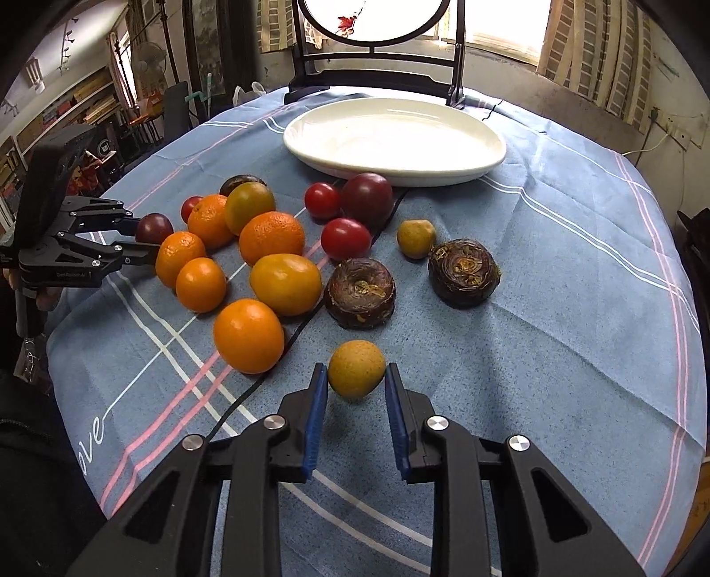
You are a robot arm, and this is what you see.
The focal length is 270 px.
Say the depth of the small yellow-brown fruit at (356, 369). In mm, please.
Seen from the camera, the small yellow-brown fruit at (356, 369) lies at a depth of 112 millimetres.
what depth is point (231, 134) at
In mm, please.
The range from the camera to point (231, 134) is 367 millimetres.
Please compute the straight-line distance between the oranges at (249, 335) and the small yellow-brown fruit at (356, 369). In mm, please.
Straight-line distance, the oranges at (249, 335) to the small yellow-brown fruit at (356, 369): 53 millimetres.
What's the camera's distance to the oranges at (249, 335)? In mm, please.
The image puts the oranges at (249, 335) at a depth of 122 millimetres.
